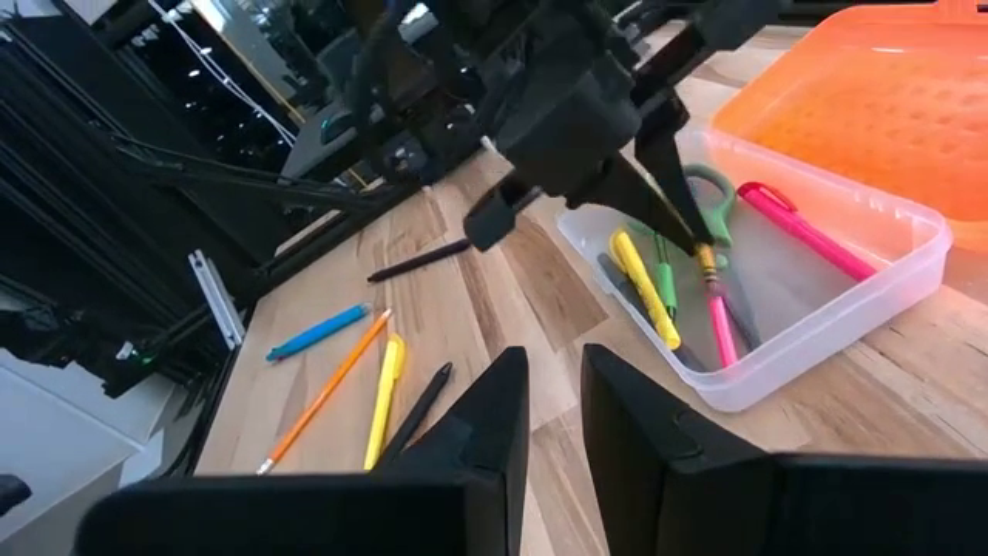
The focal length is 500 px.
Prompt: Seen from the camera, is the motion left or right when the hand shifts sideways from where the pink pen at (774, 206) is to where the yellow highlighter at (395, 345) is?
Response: left

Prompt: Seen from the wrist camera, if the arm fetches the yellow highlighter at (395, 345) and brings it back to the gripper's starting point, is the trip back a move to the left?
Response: no

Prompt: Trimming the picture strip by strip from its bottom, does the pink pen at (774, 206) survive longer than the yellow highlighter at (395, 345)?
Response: yes

